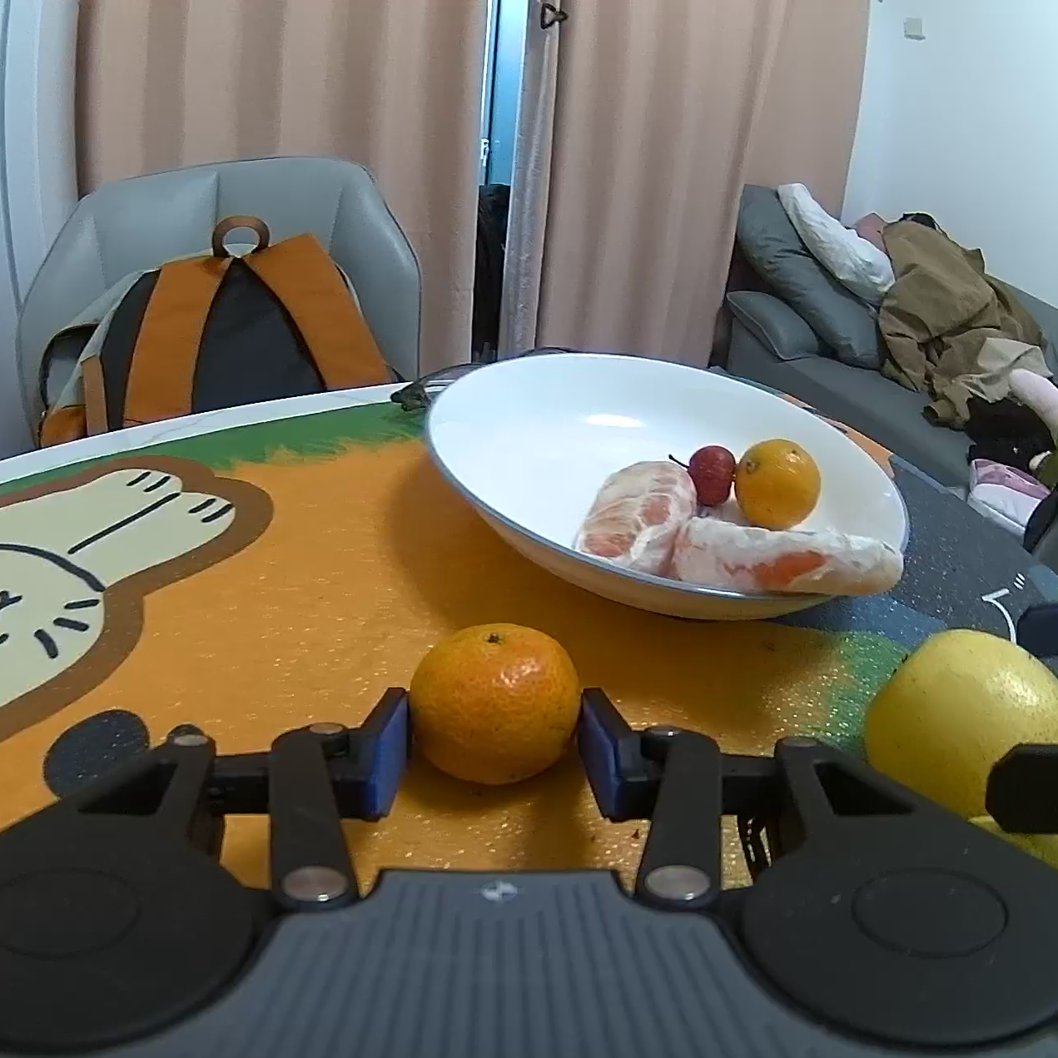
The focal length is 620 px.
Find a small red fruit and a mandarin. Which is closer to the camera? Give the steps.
Small red fruit: at (712, 471), depth ≈ 25.6 cm
Mandarin: at (496, 704), depth ≈ 13.5 cm
Depths: 13.5 < 25.6
Closer to the camera: mandarin
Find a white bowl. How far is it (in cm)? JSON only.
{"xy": [529, 434], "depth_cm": 28.3}
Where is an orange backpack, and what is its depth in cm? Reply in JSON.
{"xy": [230, 325], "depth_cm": 52.7}
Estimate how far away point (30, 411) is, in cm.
50.8
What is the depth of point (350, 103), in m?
1.05
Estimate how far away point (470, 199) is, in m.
1.28
